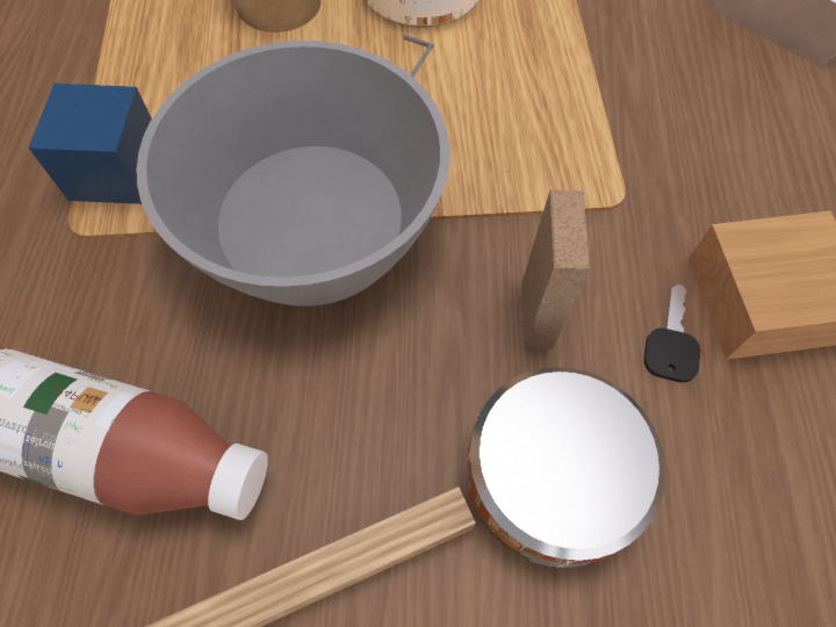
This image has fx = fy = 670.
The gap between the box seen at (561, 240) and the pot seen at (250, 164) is 0.048m.
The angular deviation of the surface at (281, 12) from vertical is 4 degrees.
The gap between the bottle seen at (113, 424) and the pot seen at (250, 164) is 0.056m.
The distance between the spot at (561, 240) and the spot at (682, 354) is 0.112m.
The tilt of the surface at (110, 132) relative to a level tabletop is 0 degrees.
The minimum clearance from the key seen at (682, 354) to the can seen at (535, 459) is 0.033m.
